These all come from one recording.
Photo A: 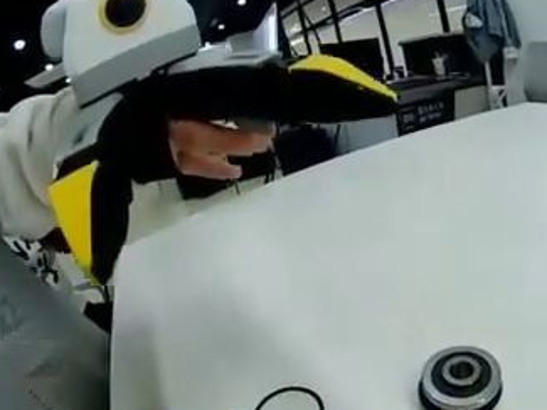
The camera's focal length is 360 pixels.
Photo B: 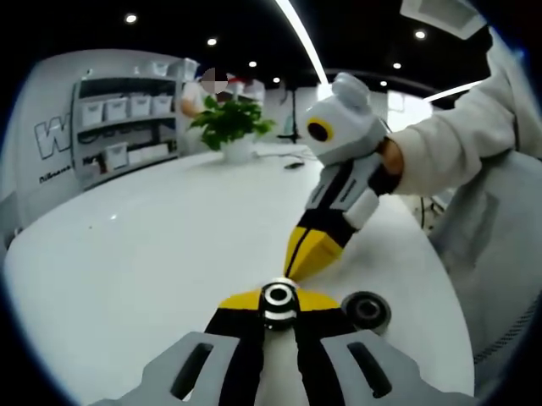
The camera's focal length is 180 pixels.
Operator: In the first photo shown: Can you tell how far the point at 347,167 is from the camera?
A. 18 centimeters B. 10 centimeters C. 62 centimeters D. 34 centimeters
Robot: C
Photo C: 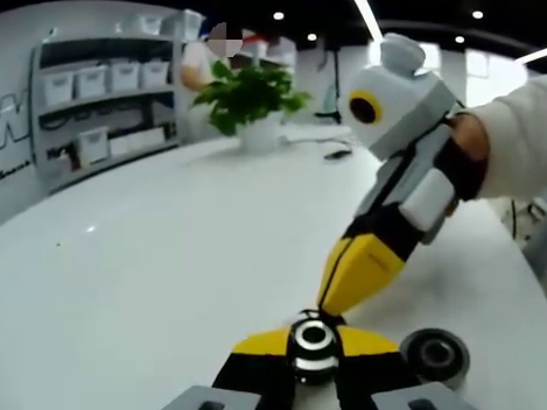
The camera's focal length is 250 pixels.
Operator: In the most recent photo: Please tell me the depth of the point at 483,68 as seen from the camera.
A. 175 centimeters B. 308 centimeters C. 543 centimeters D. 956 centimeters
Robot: B
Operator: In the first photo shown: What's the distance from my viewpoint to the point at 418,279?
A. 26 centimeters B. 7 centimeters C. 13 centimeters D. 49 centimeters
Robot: A
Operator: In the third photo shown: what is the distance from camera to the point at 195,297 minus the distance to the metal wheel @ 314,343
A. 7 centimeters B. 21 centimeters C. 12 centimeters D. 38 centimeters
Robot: A
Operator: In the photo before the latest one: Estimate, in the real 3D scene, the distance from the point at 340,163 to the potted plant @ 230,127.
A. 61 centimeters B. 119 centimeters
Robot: A
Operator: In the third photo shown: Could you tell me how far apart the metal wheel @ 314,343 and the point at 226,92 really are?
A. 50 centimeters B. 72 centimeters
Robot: B
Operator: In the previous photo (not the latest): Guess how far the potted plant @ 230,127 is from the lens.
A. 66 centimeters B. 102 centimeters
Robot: A
